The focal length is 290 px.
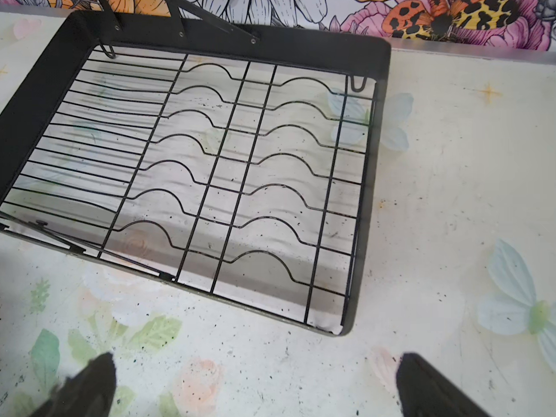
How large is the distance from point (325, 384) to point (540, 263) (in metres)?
0.231

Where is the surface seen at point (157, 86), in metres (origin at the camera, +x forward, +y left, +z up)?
(0.367, 0.161, 0.150)

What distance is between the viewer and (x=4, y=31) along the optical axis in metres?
0.460

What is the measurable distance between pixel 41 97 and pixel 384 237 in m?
0.437

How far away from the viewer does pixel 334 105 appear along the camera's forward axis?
0.340 metres

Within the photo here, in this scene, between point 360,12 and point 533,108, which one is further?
point 360,12

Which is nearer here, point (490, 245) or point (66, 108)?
point (490, 245)

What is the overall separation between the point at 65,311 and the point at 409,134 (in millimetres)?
426

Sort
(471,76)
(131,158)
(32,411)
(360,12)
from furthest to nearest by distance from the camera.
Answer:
(360,12), (471,76), (131,158), (32,411)

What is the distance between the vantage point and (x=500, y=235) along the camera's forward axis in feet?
0.999

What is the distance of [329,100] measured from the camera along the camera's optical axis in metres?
0.342

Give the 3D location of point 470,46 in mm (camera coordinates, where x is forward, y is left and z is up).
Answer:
(414, -261, 208)

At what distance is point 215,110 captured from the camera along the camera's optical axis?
343 mm

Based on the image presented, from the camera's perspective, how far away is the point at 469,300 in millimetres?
283

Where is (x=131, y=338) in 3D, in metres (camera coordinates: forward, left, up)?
(0.279, 0.148, -0.122)

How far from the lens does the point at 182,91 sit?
0.357 meters

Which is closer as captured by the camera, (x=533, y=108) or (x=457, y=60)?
(x=533, y=108)

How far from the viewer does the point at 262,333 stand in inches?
10.92

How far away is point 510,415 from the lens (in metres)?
0.251

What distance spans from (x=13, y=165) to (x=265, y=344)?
1.155 feet

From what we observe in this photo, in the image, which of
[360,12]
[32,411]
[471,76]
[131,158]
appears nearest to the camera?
[32,411]

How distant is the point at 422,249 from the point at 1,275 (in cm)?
46.2

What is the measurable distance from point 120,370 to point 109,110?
29.5cm
